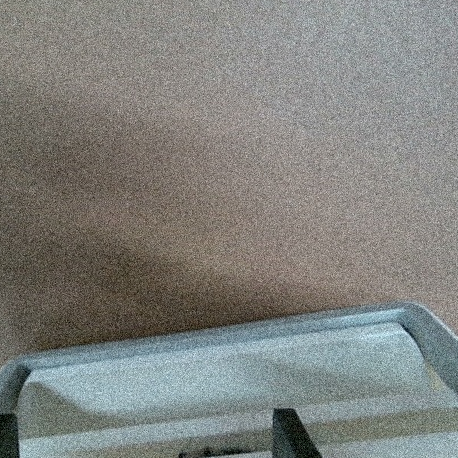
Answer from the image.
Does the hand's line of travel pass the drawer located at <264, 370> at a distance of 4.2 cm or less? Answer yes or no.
No
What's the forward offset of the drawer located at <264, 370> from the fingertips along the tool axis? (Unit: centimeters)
11.6 cm
